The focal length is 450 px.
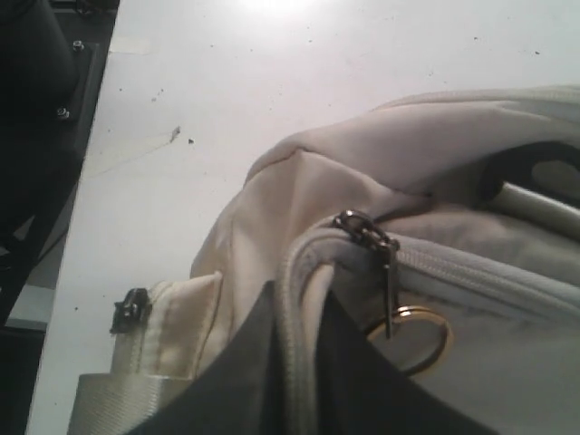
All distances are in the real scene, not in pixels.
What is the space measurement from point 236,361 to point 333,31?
0.413 m

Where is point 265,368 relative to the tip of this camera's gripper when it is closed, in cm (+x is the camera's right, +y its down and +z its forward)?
(-0.6, -0.4, -4.2)

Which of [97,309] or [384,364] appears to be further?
[97,309]

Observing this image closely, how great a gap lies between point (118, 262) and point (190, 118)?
0.134 metres

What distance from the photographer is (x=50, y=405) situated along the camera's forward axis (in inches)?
10.71

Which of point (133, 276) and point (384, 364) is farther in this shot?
point (133, 276)

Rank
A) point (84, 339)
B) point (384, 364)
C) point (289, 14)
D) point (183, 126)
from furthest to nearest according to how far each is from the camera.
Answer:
point (289, 14)
point (183, 126)
point (84, 339)
point (384, 364)

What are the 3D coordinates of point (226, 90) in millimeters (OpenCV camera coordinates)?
(-56, -96, 395)

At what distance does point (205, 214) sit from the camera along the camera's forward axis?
335 millimetres

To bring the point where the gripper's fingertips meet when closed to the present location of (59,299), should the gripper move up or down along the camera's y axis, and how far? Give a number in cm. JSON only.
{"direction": "down", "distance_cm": 3.4}

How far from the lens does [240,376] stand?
7.5 centimetres

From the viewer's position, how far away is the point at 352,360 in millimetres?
80

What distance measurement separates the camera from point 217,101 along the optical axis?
0.389 meters

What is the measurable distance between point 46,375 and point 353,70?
0.342m

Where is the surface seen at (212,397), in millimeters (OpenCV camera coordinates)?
(-12, 30, 69)

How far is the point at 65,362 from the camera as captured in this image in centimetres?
28.4

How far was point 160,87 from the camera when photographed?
38.9 centimetres

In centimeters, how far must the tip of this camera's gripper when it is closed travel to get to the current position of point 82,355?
22.3

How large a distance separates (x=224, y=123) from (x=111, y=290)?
0.522ft

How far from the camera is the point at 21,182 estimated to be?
1.194ft

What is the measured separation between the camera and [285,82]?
405 mm

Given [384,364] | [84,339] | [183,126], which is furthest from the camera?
[183,126]

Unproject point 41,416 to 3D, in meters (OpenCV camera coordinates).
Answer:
(-0.148, 0.130, 0.269)

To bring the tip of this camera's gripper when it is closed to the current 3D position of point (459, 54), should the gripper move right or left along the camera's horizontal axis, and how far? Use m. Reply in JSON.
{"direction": "right", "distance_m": 0.166}

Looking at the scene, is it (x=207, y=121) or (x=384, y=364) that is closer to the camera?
(x=384, y=364)

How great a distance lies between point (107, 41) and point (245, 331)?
0.417m
